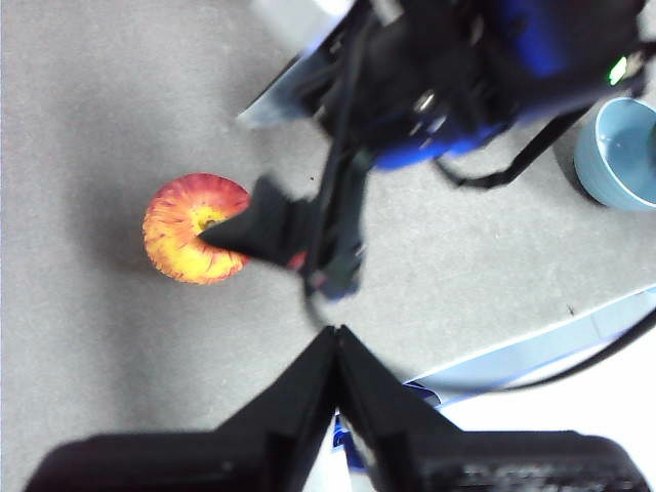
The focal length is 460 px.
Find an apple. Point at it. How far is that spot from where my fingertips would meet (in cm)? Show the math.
Where the fingertips would meet: pixel (339, 358), depth: about 12.3 cm
Apple: pixel (197, 200), depth: about 29.3 cm
Ahead = object depth - fingertip depth = 29.3 - 12.3 = 17.0 cm
Right of the fingertips: about -8.8 cm
Down from the fingertips: about -5.9 cm
Distance = sqrt(ahead^2 + right^2 + down^2) = sqrt(17.0^2 + (-8.8)^2 + (-5.9)^2) = 20.0 cm
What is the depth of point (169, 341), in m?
0.328
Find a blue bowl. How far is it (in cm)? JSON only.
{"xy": [616, 146], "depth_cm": 51.6}
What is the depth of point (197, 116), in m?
0.381
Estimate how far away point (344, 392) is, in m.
0.104
